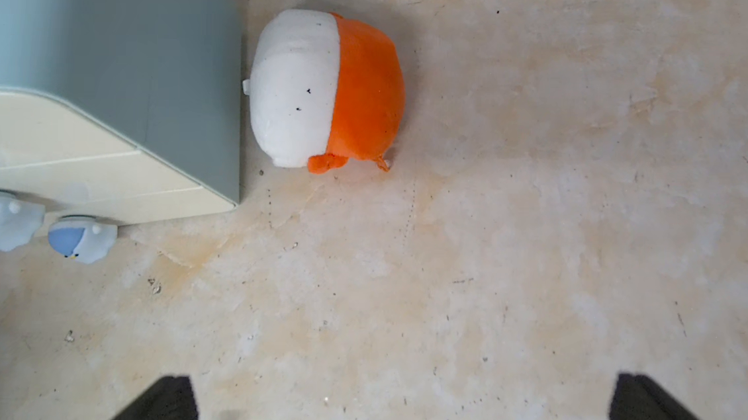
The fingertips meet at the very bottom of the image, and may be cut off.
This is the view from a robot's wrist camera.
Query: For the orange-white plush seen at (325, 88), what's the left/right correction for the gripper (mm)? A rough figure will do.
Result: 33 mm to the left
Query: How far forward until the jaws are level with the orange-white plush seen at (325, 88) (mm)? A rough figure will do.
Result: About 169 mm
